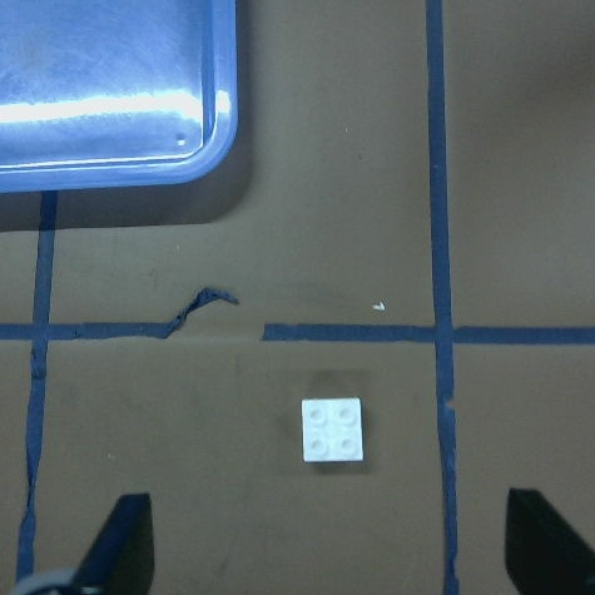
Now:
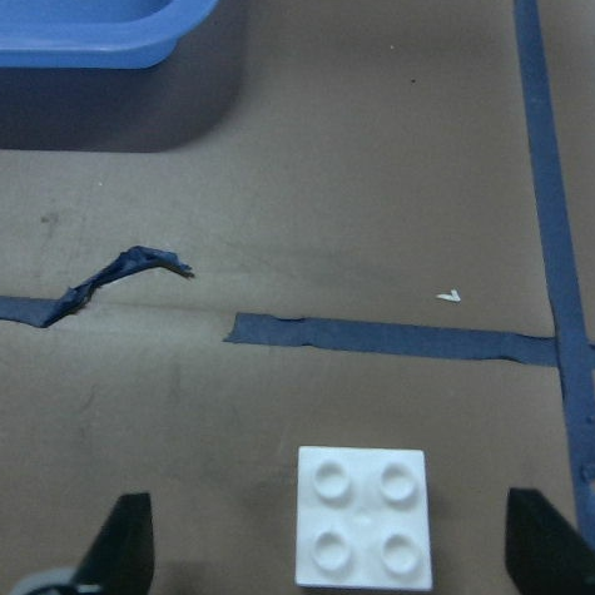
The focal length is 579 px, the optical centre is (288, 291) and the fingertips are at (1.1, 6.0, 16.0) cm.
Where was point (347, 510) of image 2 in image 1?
[324, 429]
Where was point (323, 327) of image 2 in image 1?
[311, 329]
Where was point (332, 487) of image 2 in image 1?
[317, 420]
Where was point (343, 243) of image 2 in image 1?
[320, 277]
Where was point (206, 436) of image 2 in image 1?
[255, 392]
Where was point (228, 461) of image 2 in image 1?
[268, 404]
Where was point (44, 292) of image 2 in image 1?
[160, 319]
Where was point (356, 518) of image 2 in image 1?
[328, 432]
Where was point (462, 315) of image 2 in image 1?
[386, 317]
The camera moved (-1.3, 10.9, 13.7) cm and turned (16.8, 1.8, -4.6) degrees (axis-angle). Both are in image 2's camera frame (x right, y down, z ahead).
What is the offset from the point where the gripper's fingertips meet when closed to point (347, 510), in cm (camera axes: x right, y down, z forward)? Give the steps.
Same point in image 1: (324, 429)
Lens distortion: small
Corrected for the turn = (324, 429) rotated by (-16.8, -1.8, 4.6) degrees = (289, 630)
Shift in y = 630 - 510 = 120 px
Pixels from centre = 630 - 291 = 339 px
Depth = (focal length × move down - pixels from centre × move ahead) / shift = (579 × 10.9 - 339 × 13.7) / 120 = (6311.1 - 4644.3) / 120 = 1666.8 / 120 = 13.9 cm
Right of the camera = (x - centre x) × depth / focal length = (347 - 288) × 13.9 / 579 = 1.4 cm
Down from the camera = (y - centre y) × depth / focal length = (510 - 291) × 13.9 / 579 = 5.3 cm
From the fingertips = (right, down, depth) - fingertips = (1.4, 5.3, 13.9) - (1.1, 6.0, 16.0) = (0.3, -0.7, -2.1) cm
Between the fingers? yes
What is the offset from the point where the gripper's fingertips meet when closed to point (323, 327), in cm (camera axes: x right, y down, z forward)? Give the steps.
Same point in image 1: (311, 329)
Lens distortion: small
Corrected for the turn = (311, 329) rotated by (-16.8, -1.8, 4.6) degrees = (283, 509)
Shift in y = 509 - 327 = 182 px
Pixels from centre = 509 - 291 = 218 px
Depth = (focal length × move down - pixels from centre × move ahead) / shift = (579 × 10.9 - 218 × 13.7) / 182 = (6311.1 - 2986.6) / 182 = 3324.5 / 182 = 18.3 cm
Right of the camera = (x - centre x) × depth / focal length = (323 - 288) × 18.3 / 579 = 1.1 cm
Down from the camera = (y - centre y) × depth / focal length = (327 - 291) × 18.3 / 579 = 1.1 cm
From the fingertips = (right, down, depth) - fingertips = (1.1, 1.1, 18.3) - (1.1, 6.0, 16.0) = (0.0, -4.9, 2.3) cm
Between the fingers? no
